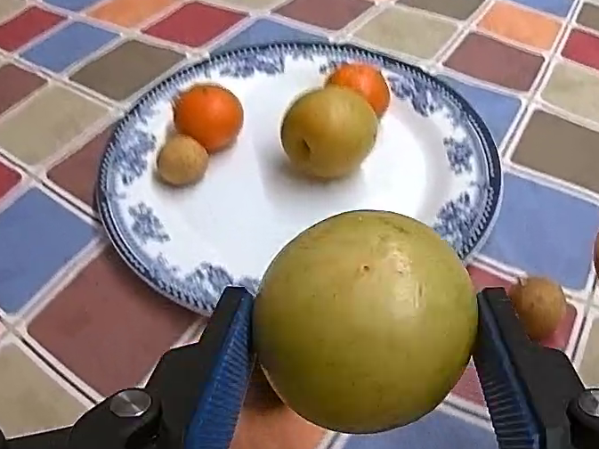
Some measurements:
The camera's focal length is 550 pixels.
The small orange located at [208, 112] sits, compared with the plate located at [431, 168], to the left in the photo.
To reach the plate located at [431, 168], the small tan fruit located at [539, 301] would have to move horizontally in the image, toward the left.
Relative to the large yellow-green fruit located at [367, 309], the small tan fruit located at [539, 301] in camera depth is farther.
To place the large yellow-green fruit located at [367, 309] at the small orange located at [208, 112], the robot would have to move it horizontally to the left in the image.
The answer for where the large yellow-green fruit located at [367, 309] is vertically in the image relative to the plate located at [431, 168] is down.
